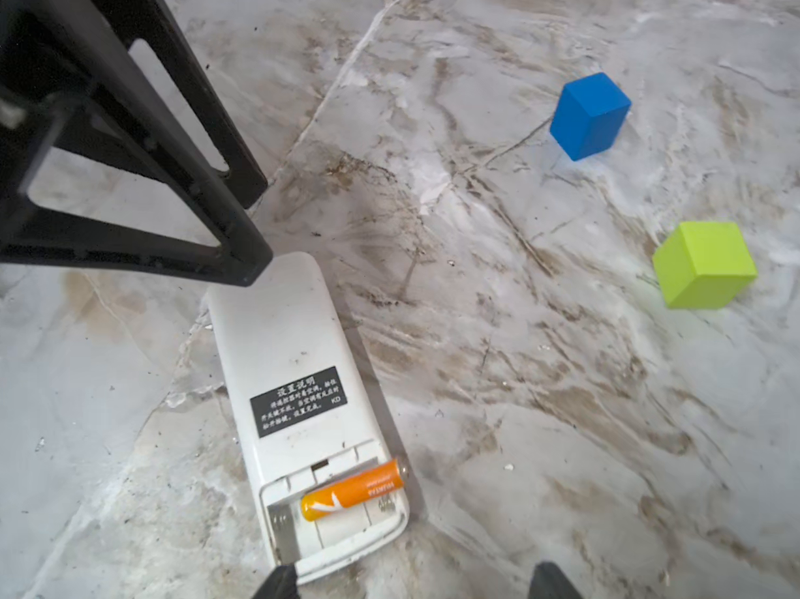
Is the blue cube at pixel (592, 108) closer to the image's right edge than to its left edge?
Yes
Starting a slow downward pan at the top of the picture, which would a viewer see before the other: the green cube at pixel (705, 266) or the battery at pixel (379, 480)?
The green cube
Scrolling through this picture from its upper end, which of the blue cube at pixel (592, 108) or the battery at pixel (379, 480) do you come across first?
The blue cube
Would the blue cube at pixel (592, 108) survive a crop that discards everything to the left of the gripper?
Yes
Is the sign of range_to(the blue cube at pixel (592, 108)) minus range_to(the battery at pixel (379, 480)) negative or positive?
Positive
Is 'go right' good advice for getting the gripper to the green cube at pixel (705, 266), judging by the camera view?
Yes
